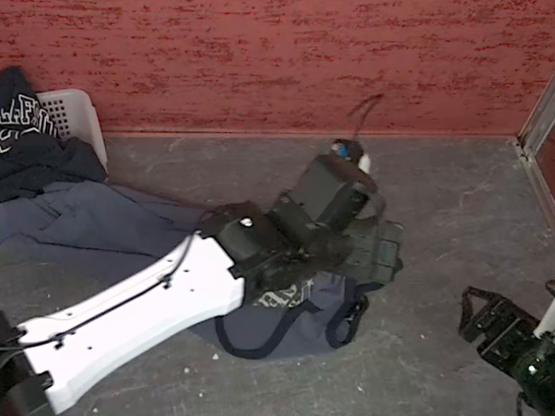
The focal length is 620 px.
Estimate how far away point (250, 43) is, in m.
1.10
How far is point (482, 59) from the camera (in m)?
1.13
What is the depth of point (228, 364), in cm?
93.3
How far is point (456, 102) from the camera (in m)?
1.21
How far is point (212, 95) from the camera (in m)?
1.20
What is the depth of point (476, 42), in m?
1.11
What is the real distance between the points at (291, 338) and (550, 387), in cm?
41.1
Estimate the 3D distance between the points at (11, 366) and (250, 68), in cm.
76.3
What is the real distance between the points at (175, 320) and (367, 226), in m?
0.26
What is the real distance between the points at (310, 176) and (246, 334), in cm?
46.3
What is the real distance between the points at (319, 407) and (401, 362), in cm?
15.2
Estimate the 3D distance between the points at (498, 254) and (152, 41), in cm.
70.9
